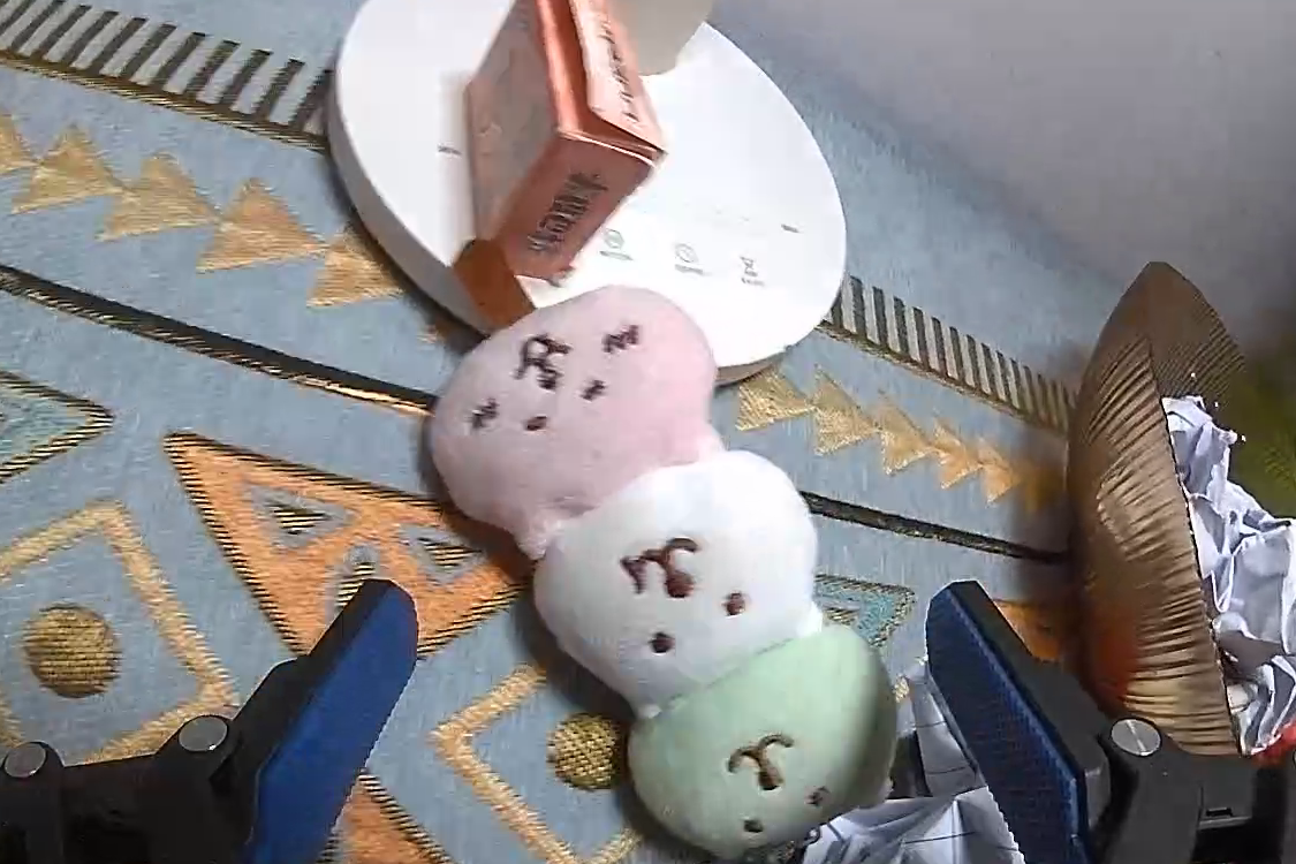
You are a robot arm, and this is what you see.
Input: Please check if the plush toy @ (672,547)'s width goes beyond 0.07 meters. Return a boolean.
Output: false
